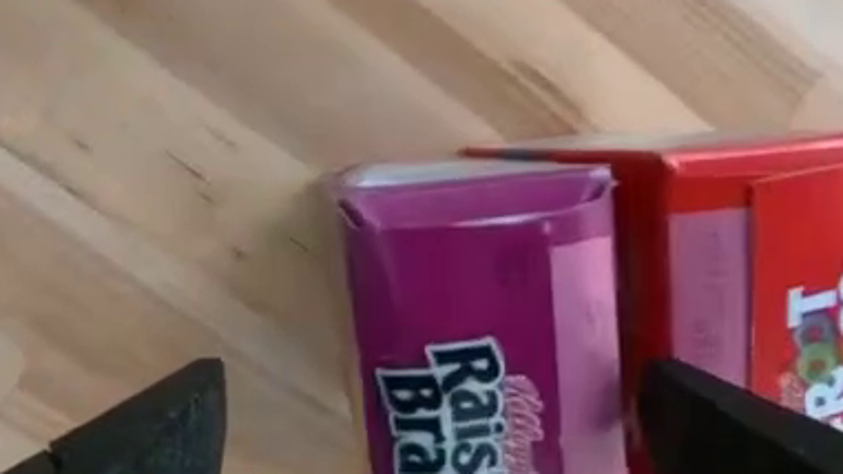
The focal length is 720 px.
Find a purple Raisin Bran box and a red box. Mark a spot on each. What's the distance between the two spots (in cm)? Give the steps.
Purple Raisin Bran box: pixel (479, 240), depth ≈ 9.5 cm
Red box: pixel (757, 220), depth ≈ 10.8 cm
Difference in the image plane ≈ 4.4 cm
Depth difference = 10.8 − 9.5 = 1.3 cm
Total distance = √(difference in the image plane² + depth difference²) = √(4.4² + 1.3²) = 4.6 cm
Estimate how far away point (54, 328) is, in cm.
21.7
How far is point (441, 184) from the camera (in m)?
0.097
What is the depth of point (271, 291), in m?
0.224
